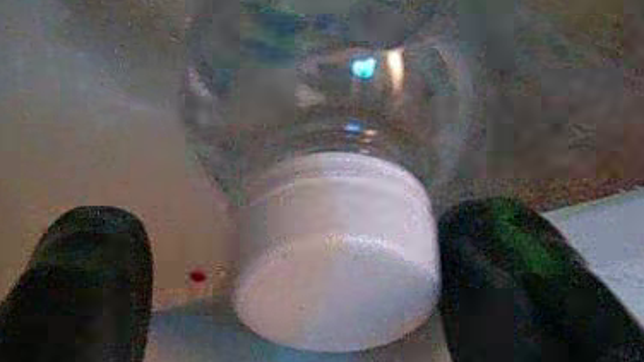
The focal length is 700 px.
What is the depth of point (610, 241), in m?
0.132
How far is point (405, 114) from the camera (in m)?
0.106
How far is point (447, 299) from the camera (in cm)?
9.6
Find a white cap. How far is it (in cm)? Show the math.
Location: (333, 256)
Endpoints: (238, 243), (438, 261)
Span in pixels = √((438 − 238)² + (261 − 243)²) = 201 px
Real span ≈ 2.6 cm
Depth = focal length × real span ÷ span in pixels = 700 × 2.6 ÷ 201 = 9.1 cm
